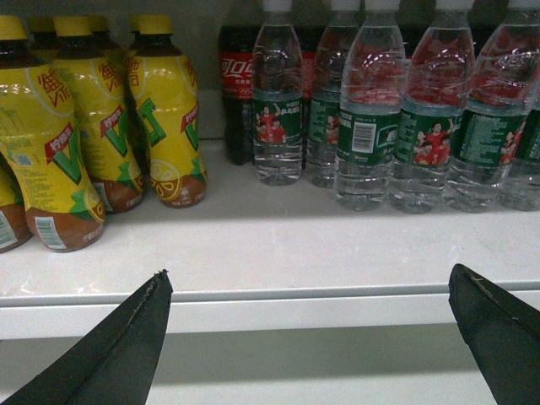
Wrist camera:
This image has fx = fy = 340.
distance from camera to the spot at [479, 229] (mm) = 364
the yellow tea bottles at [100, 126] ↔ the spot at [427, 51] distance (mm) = 327
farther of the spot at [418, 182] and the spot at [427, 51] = spot at [418, 182]
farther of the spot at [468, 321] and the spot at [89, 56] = spot at [89, 56]
